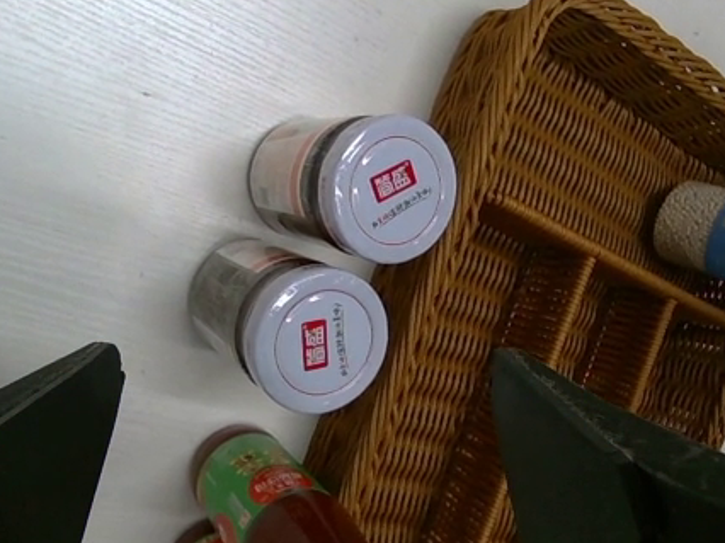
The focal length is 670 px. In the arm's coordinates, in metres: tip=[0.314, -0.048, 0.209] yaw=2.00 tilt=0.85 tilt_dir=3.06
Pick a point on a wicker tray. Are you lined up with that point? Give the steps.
Wicker tray: at (574, 111)
Going straight down, the gripper lands at: (119, 260)
Offset right in the picture ≈ 0.284 m
Offset up in the picture ≈ 0.080 m
Picture right, in the arm's axes = (cos(yaw), sin(yaw)) = (cos(2.00), sin(2.00)) = (-0.416, 0.909)
Picture up, in the arm's axes = (-sin(yaw), cos(yaw)) = (-0.909, -0.416)
Move = offset right × picture right + offset up × picture up = 0.284 × (-0.416, 0.909) + 0.080 × (-0.909, -0.416) = (-0.191, 0.225) m
Target = tip + move = (0.314, -0.048) + (-0.191, 0.225) = (0.123, 0.177) m
Distance to move = √((-0.191)² + 0.225²) = 0.295 m
Lined up (within 0.02 m)? 0.295 ≥ 0.02, so no
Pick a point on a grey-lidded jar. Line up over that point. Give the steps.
Grey-lidded jar: at (359, 182)
Going straight down, the gripper lands at: (119, 260)
Offset right in the picture ≈ 0.076 m
Offset up in the picture ≈ 0.038 m
Picture right, in the arm's axes = (cos(yaw), sin(yaw)) = (cos(2.00), sin(2.00)) = (-0.416, 0.909)
Picture up, in the arm's axes = (-sin(yaw), cos(yaw)) = (-0.909, -0.416)
Move = offset right × picture right + offset up × picture up = 0.076 × (-0.416, 0.909) + 0.038 × (-0.909, -0.416) = (-0.066, 0.053) m
Target = tip + move = (0.314, -0.048) + (-0.066, 0.053) = (0.248, 0.005) m
Distance to move = √((-0.066)² + 0.053²) = 0.085 m
Lined up to begin with (within 0.02 m)? 0.085 ≥ 0.02, so no
